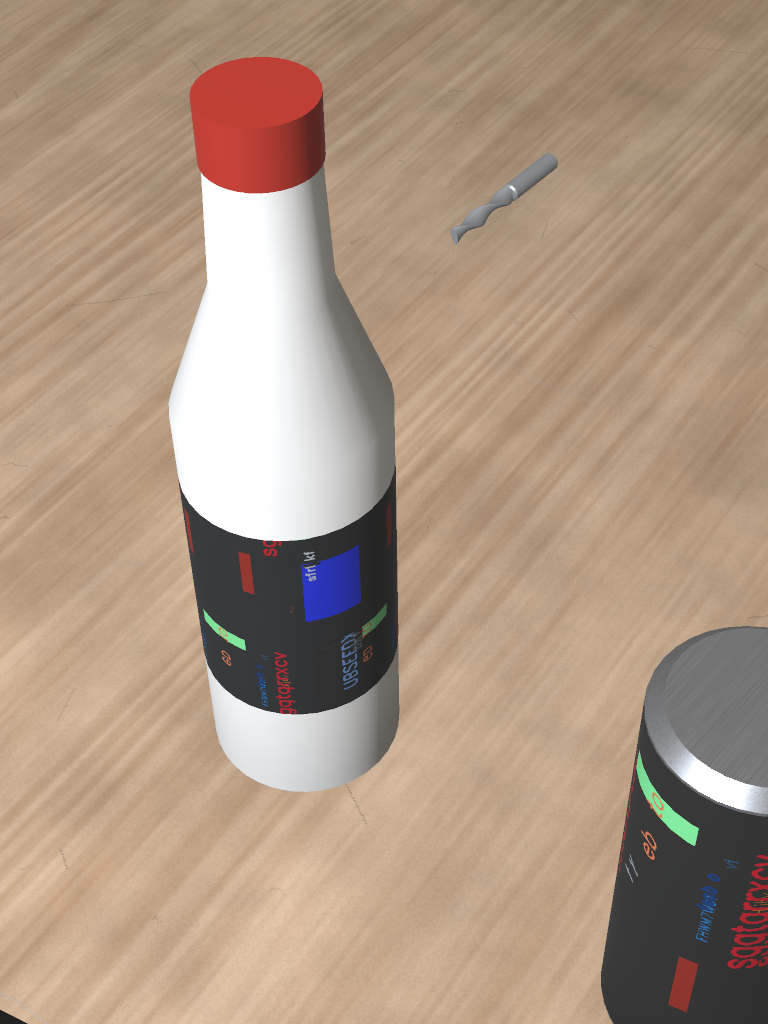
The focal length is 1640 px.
**Which of these two is further from the camera: the spot at [621, 554], the bottle seen at [285, 449]? Answer in JSON.**
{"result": "spot at [621, 554]"}

**Tell me which of the spot at [656, 775] and the spot at [243, 565] sits nearer to the lens. Answer in JSON.**
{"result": "spot at [656, 775]"}

**Now determine: the spot at [211, 238] or the spot at [397, 688], which is farther from the camera? Answer in JSON.**
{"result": "spot at [397, 688]"}

**11 inches — is the spot at [640, 894] closer than that to the camera? Answer in JSON.**
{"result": false}

**the spot at [432, 174] further than 50 inches from cam
Answer in JSON.**
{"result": false}

**Measure the straight-line distance from the spot at [243, 565] to the bottle seen at [285, 449]. Answer in inches. Answer in JSON.**
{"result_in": 1.7}

**What's the as-the-crow-flies distance from the spot at [211, 238] to the spot at [656, 775]? Answer in inches. Answer in JSON.**
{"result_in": 6.4}

